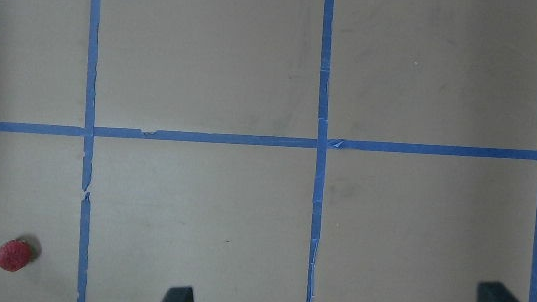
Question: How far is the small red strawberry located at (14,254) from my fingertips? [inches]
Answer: 17.2 inches, roughly.

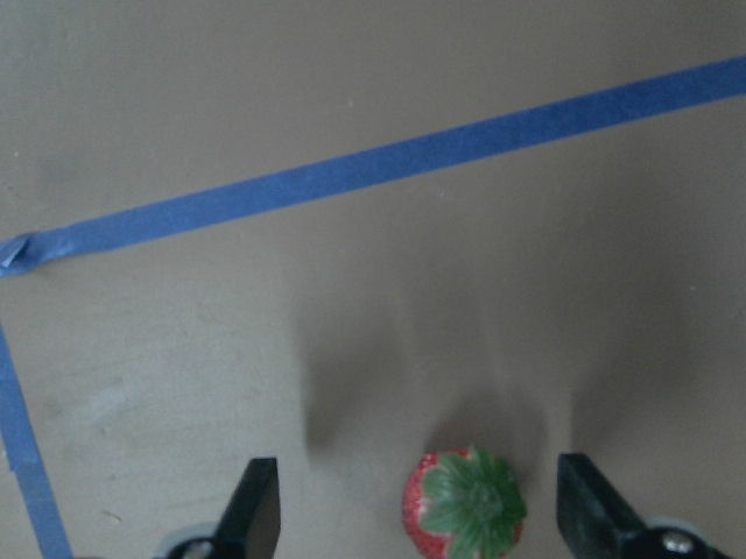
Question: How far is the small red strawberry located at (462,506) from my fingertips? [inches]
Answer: 1.0 inches, roughly.

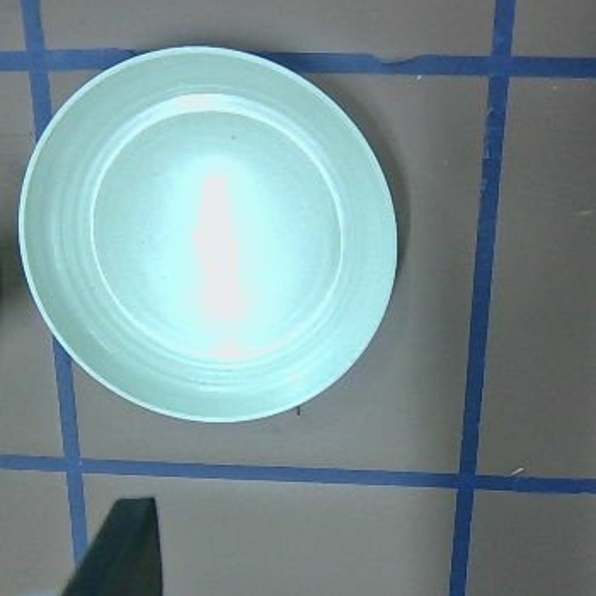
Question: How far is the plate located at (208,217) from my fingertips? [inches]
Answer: 11.7 inches, roughly.

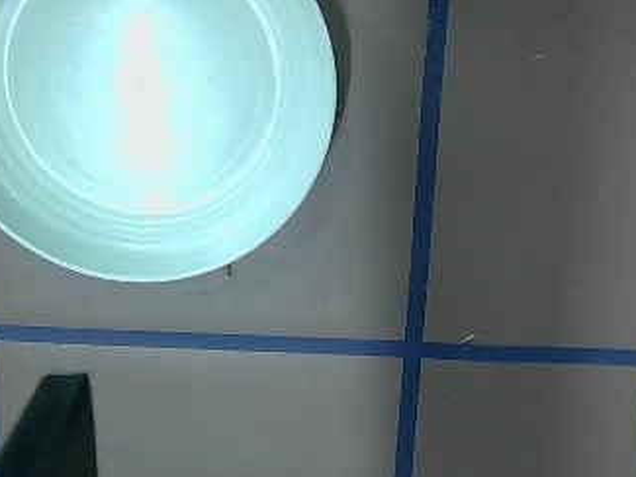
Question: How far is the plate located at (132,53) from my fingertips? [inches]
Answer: 12.7 inches, roughly.

